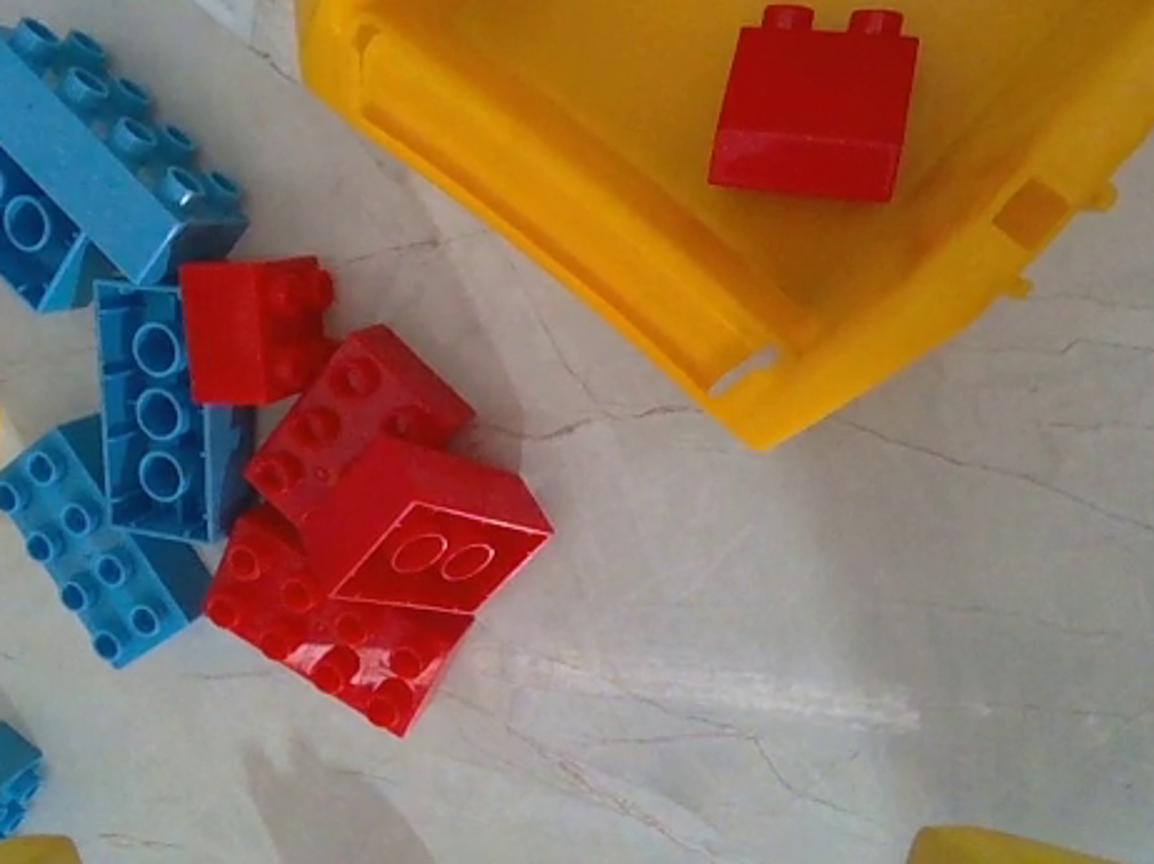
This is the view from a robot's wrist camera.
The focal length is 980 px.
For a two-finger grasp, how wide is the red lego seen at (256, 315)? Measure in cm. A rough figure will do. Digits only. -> 3
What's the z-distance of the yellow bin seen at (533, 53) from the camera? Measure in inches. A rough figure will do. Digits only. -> 8
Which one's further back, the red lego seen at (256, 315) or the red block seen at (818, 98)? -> red lego
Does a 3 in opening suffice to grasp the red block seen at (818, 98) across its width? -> Yep
